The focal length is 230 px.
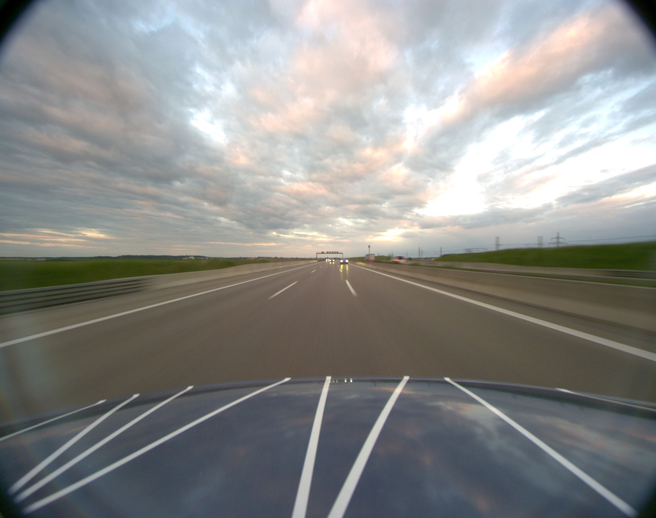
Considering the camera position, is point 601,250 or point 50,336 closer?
point 50,336

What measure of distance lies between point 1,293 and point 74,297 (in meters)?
1.82

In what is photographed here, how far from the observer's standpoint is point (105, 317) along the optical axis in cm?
725

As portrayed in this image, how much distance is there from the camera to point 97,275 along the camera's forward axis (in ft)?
41.9

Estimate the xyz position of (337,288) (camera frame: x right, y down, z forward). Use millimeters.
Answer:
(473, 1480, 12696)

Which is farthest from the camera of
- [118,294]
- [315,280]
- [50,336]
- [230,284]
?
[315,280]

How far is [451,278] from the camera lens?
37.3 feet

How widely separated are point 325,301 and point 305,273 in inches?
673

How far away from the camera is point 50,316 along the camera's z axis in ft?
25.4

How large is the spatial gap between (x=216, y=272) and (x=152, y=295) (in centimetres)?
801

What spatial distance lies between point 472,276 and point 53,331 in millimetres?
13712

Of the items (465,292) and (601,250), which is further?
(601,250)

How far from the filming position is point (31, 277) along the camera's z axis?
32.6 ft

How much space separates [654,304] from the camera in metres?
4.16

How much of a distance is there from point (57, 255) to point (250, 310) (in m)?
16.4

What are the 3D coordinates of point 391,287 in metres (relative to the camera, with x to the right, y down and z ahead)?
(3.34, 1.40, 12.45)

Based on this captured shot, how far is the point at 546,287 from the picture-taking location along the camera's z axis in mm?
6301

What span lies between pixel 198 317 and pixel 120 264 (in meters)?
12.8

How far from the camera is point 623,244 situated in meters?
24.7

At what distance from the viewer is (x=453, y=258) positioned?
2161 inches

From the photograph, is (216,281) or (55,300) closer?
(55,300)

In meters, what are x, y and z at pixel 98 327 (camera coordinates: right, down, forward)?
(-6.13, 1.75, 6.11)

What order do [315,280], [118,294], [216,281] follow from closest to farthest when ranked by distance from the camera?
[118,294]
[315,280]
[216,281]
